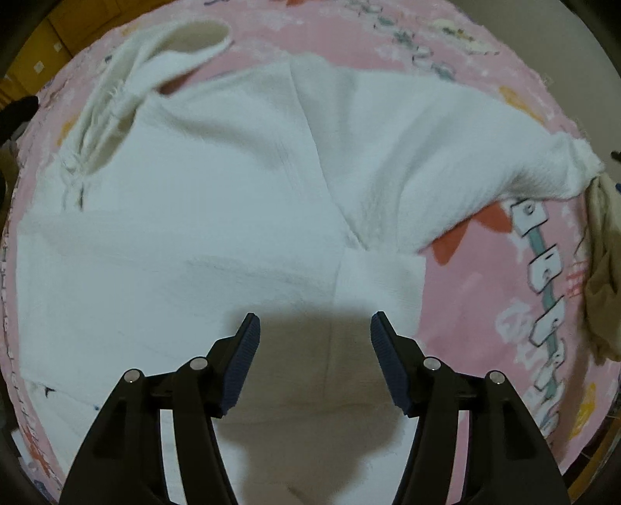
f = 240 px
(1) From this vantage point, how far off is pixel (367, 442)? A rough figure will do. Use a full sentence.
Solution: The distance from the camera to pixel (367, 442) is 0.14 metres.
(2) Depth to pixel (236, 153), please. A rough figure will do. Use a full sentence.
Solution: The scene depth at pixel (236, 153) is 0.18 metres.
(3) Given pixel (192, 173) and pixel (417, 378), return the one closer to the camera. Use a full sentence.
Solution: In the comparison between pixel (192, 173) and pixel (417, 378), the closer to the camera is pixel (417, 378).
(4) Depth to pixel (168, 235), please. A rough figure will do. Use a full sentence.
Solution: The scene depth at pixel (168, 235) is 0.16 metres.
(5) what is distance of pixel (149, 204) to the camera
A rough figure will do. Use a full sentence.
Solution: Relative to the camera, pixel (149, 204) sits at a depth of 0.17 metres.
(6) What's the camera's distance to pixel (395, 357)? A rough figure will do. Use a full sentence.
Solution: The camera sees pixel (395, 357) at a depth of 0.08 metres.
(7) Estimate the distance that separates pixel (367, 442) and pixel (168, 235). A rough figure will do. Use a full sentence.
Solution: distance from pixel (367, 442) to pixel (168, 235) is roughly 0.22 metres
